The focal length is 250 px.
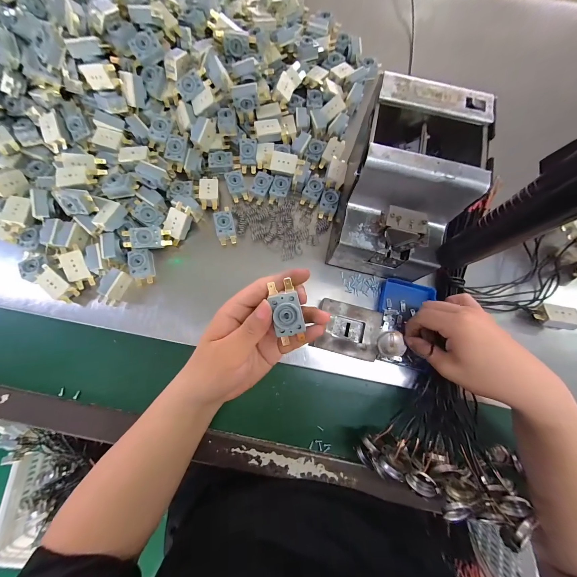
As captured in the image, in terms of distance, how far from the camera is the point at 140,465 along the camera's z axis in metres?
0.247

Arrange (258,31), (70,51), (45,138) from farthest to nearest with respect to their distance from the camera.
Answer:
(258,31), (45,138), (70,51)

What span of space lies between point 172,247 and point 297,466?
0.347m

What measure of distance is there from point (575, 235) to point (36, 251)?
74.4 centimetres

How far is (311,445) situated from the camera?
1.070 ft

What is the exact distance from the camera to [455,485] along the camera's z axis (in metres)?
0.244

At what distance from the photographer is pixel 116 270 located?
0.323 m

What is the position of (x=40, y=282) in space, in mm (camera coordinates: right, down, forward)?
(-322, -8, 320)

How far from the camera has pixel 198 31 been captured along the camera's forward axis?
0.393 meters

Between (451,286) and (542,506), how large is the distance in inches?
9.83

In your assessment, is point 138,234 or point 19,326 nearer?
point 138,234

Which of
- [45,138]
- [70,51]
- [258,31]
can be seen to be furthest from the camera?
[258,31]

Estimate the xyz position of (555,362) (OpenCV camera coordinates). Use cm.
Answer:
(47.0, 13.1, 43.4)

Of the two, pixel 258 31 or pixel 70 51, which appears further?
pixel 258 31

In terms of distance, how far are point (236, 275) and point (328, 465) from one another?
286 mm

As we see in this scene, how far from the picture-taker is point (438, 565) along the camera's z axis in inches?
10.12

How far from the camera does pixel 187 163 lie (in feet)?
1.220

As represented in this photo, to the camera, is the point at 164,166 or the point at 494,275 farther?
the point at 494,275

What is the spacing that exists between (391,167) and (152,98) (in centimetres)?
36.4

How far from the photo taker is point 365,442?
284 millimetres

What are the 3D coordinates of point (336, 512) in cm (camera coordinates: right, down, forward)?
(5.3, 24.6, 27.1)

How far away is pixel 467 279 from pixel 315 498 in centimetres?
42.7

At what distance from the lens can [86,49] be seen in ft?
1.083
